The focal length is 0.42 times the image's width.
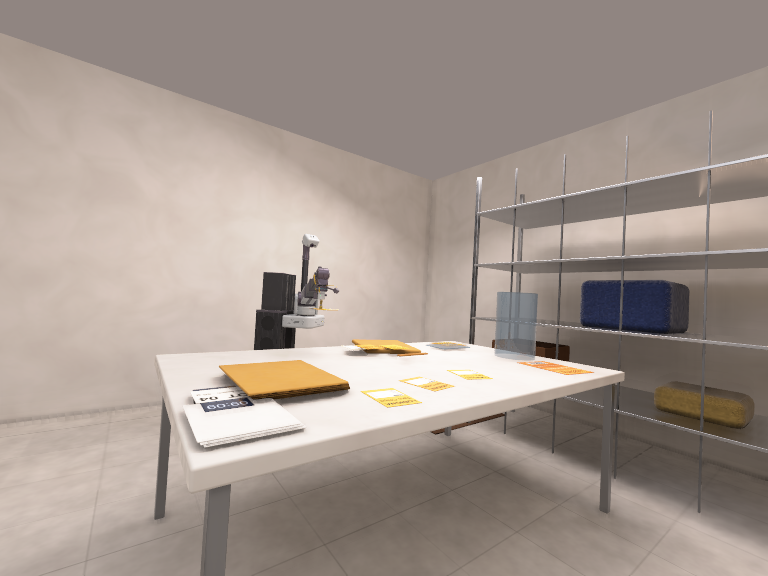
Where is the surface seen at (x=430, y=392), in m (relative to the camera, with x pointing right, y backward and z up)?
(0.165, -1.209, -0.370)

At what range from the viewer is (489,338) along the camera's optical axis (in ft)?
13.221

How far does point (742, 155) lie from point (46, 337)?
5.282 metres

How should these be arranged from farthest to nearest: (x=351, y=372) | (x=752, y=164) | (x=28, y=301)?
(x=28, y=301) → (x=752, y=164) → (x=351, y=372)

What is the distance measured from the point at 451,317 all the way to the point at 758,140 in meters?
3.090

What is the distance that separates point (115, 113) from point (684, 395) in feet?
14.945

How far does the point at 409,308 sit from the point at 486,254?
1.281 meters

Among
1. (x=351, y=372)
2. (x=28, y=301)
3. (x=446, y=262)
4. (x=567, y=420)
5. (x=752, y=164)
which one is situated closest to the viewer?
(x=351, y=372)

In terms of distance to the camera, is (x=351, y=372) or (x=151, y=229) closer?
(x=351, y=372)

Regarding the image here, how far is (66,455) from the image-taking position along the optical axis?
81.74 inches

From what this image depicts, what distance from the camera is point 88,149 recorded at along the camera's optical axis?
2.728 m

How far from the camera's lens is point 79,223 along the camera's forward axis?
2.701m

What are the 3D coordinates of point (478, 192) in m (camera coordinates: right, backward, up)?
(0.838, -3.028, 0.847)

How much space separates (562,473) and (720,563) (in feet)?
2.565

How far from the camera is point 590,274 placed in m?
3.183

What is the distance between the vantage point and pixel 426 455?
2.341m

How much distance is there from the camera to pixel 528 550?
1.489 metres

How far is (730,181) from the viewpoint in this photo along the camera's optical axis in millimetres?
1935

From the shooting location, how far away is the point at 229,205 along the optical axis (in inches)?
132.05

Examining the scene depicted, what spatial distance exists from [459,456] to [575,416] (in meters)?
1.544

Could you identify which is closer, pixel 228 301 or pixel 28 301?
pixel 28 301

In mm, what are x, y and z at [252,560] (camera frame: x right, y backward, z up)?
(-520, -1350, -1077)
